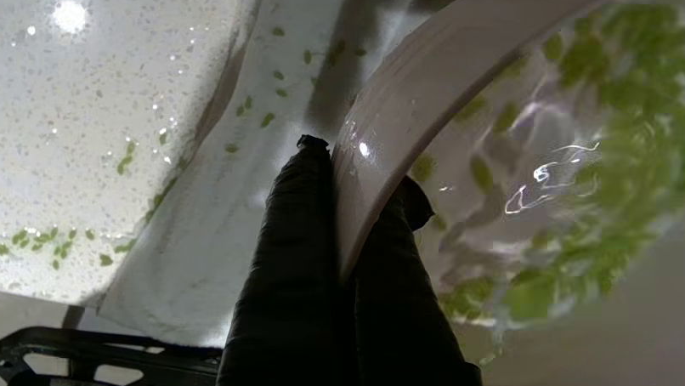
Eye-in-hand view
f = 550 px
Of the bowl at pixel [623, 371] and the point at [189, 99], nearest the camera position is the bowl at pixel [623, 371].
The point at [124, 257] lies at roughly 37.6 centimeters from the camera.
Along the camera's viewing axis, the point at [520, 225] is 16.4 centimeters out.
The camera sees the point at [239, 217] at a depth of 38.3 centimeters.
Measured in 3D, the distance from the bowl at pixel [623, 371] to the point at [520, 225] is 5.0 centimeters.
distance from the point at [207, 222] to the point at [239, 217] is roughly 2.2 centimeters
